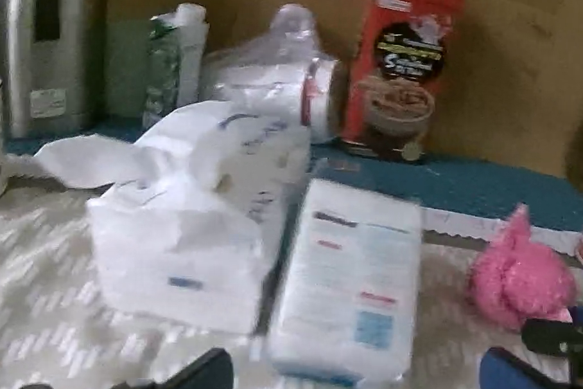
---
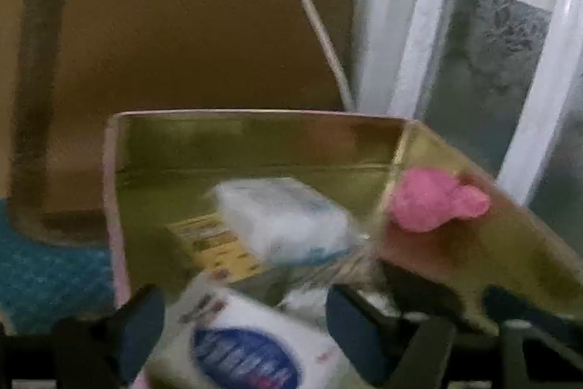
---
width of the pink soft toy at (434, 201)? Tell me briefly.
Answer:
Looks like 51 millimetres.
